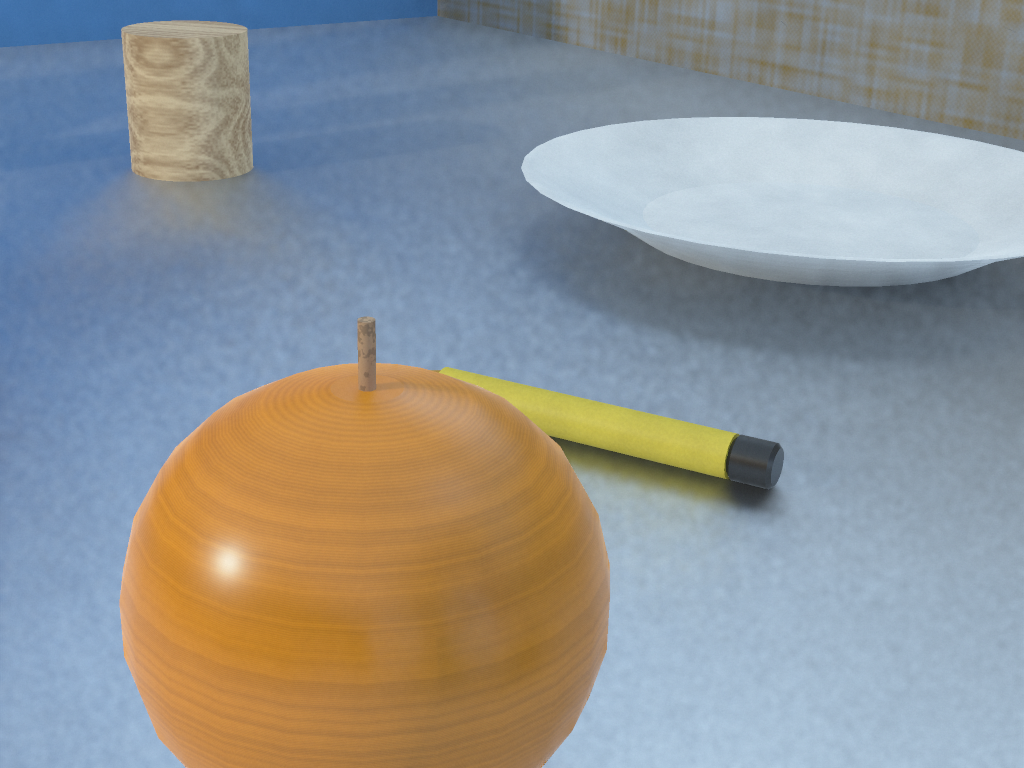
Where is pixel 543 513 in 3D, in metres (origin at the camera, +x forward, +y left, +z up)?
(0.188, -0.004, -0.017)

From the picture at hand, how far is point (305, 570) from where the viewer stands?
17.4 centimetres

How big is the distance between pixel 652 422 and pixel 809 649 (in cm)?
8.3

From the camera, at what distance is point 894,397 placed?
37.3 cm

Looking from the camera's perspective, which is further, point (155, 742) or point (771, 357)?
point (771, 357)

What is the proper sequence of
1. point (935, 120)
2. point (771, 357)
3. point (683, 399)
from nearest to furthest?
point (683, 399)
point (771, 357)
point (935, 120)

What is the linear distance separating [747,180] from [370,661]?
434mm

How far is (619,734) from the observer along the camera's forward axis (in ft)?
0.763

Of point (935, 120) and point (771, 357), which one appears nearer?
point (771, 357)

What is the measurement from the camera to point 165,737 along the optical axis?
192 millimetres

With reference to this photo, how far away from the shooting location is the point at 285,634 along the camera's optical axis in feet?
0.569

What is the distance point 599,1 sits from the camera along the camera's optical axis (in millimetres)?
907

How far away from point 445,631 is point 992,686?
0.397ft

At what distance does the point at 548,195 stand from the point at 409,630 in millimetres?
317

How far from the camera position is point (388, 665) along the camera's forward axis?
174mm

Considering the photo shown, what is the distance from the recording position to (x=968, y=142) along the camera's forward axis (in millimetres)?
576

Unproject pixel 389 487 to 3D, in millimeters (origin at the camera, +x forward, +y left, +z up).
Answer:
(179, 16, -13)
